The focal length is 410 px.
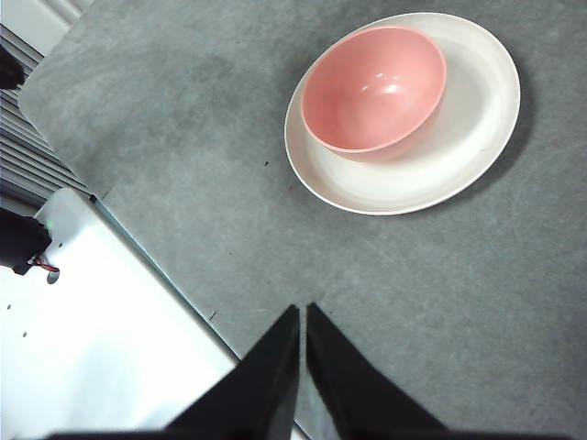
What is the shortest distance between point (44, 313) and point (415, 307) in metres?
0.403

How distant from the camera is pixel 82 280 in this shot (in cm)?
45.8

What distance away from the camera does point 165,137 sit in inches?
19.24

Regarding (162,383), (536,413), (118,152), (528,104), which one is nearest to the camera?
(536,413)

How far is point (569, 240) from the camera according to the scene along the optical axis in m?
0.292

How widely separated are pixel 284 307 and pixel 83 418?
0.741ft

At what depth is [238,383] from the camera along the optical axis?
0.080 metres

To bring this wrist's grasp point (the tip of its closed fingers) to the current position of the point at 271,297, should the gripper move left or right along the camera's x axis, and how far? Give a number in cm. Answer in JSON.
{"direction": "left", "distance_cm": 2.7}

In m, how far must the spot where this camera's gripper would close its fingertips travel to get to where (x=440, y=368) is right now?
0.212

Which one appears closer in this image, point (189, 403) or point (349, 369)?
point (349, 369)

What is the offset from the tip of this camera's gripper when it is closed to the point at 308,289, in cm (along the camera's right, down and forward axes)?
(0.6, 3.1, 23.0)

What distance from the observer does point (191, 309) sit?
1.295 ft

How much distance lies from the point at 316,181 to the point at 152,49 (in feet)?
1.128

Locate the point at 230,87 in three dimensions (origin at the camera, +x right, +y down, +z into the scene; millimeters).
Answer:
(-81, -152, 478)

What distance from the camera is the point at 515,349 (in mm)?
281

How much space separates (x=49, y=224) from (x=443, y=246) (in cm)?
46.1

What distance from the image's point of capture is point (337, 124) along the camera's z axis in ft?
1.248

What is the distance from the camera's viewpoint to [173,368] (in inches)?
14.78

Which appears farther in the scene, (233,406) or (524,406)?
(524,406)

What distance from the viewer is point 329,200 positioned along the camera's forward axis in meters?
0.361

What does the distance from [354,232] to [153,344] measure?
0.712 feet

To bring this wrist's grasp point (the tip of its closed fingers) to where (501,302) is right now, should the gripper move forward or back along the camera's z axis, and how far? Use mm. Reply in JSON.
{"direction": "forward", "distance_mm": 171}

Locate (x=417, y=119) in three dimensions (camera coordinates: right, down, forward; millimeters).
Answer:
(102, -87, 361)

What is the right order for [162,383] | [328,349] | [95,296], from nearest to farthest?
[328,349] < [162,383] < [95,296]

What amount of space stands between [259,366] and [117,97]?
0.555 metres

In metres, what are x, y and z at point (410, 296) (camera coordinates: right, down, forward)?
(0.085, 0.060, 0.320)

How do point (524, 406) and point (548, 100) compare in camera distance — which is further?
point (548, 100)
